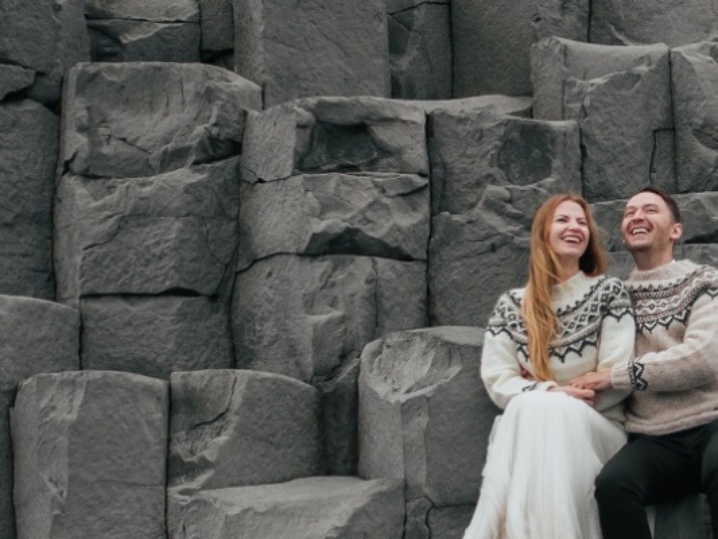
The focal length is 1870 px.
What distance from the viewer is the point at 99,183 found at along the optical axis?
8.75 metres

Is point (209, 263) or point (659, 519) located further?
point (209, 263)

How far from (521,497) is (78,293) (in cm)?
294

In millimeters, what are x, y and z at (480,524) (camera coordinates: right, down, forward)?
(414, 873, 6415)

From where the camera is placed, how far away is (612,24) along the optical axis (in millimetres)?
10414

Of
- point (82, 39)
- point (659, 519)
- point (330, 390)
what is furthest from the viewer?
point (82, 39)

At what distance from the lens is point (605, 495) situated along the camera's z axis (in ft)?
20.4

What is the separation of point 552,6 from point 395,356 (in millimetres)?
3467

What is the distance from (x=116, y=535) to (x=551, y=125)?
2677mm

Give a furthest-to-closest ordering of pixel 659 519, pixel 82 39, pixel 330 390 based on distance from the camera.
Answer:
pixel 82 39 > pixel 330 390 > pixel 659 519

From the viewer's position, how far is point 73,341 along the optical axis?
330 inches

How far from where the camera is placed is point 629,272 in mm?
7832

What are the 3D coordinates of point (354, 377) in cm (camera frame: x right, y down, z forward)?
(-1, 45, 783)

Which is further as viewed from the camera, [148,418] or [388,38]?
[388,38]

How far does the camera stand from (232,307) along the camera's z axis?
862 cm

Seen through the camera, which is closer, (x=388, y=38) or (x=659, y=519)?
(x=659, y=519)

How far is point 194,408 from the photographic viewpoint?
25.1ft

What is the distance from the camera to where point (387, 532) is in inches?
275

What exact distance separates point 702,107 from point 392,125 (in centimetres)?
148

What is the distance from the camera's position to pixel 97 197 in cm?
869

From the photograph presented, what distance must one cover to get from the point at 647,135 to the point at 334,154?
4.91 ft

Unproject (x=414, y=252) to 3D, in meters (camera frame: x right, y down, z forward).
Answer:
(0.24, -0.07, 8.27)

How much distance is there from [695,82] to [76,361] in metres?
3.09
